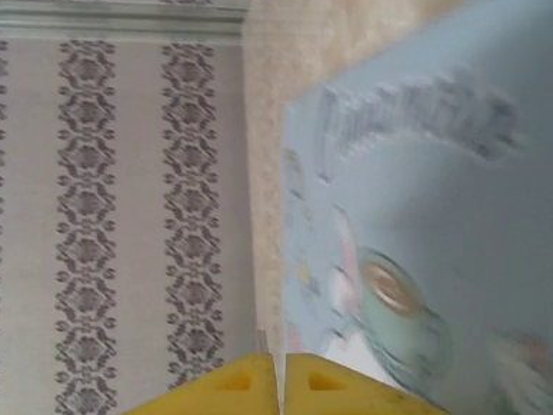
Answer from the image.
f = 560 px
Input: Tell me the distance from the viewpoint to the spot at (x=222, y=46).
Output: 78.0 cm
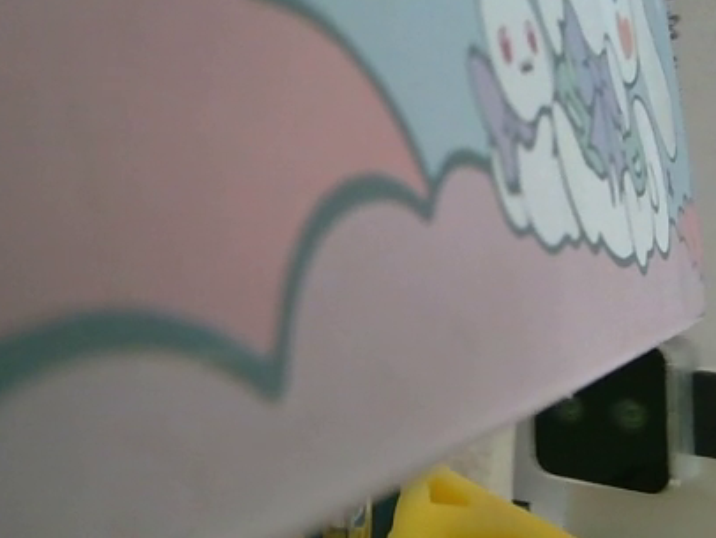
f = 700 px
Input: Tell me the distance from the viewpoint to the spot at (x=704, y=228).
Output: 58.1 cm
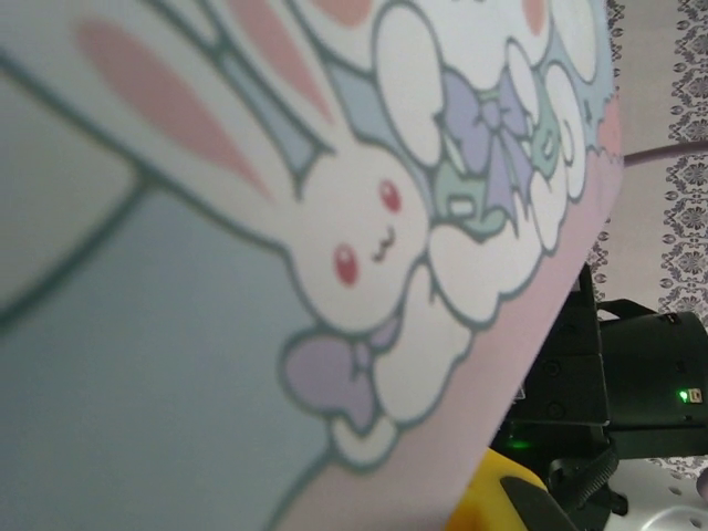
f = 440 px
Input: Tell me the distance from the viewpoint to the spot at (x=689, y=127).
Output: 58.4 cm
